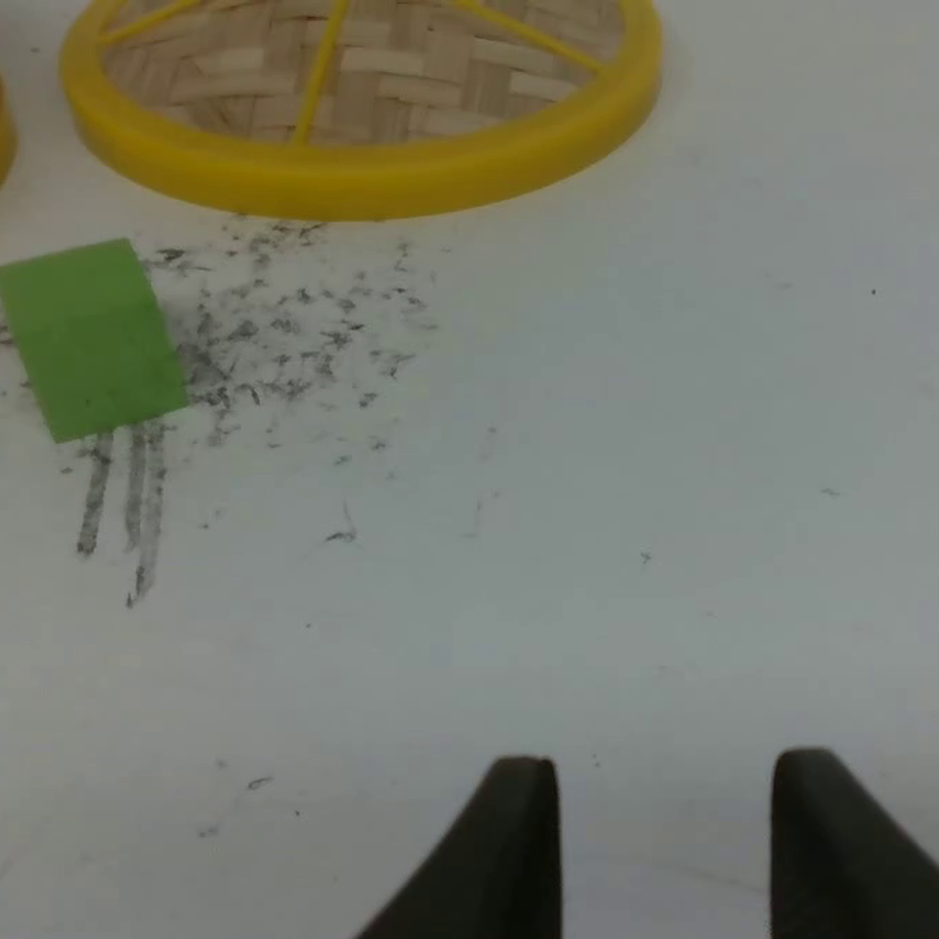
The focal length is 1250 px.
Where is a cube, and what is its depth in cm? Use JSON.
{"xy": [89, 337], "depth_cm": 31.2}
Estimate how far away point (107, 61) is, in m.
0.445
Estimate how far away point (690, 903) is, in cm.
23.1
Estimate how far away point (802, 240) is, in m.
0.398
